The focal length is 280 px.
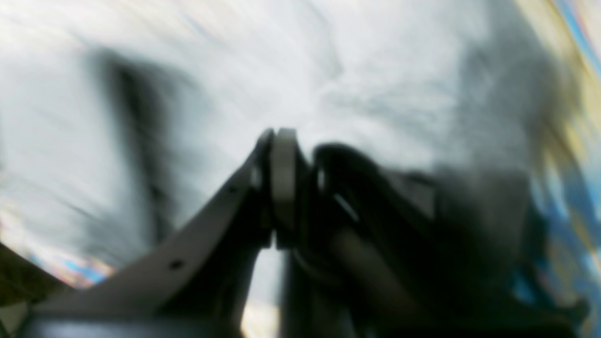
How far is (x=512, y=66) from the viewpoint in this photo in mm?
153

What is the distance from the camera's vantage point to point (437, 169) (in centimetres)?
15.3

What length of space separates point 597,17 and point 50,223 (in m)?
0.442

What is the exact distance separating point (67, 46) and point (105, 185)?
13.8 centimetres

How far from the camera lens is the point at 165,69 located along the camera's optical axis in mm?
224

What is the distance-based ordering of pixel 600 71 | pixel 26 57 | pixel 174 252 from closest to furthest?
pixel 174 252 < pixel 600 71 < pixel 26 57

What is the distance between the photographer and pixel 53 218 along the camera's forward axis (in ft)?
0.903

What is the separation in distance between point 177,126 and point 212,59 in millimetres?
59

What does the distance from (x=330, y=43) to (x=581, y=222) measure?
0.561 ft

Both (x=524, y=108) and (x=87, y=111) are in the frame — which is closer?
(x=524, y=108)

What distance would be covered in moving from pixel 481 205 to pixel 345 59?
11.5cm

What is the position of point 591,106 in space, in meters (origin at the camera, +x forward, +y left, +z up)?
(0.143, -0.148, 0.032)

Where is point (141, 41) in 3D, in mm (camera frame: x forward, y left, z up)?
(231, 132, 106)

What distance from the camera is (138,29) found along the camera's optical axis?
0.757 ft

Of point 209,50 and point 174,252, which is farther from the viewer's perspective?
point 209,50

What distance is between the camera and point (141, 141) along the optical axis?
236 millimetres

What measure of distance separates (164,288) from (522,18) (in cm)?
20.1

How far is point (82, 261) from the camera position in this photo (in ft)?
0.868

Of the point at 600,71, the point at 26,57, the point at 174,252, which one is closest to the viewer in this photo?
the point at 174,252

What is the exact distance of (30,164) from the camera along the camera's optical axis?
284mm

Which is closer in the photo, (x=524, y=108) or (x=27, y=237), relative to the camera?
(x=524, y=108)

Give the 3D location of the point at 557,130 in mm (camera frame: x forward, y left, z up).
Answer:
(149, -135, 20)

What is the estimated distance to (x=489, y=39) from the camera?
0.155 metres
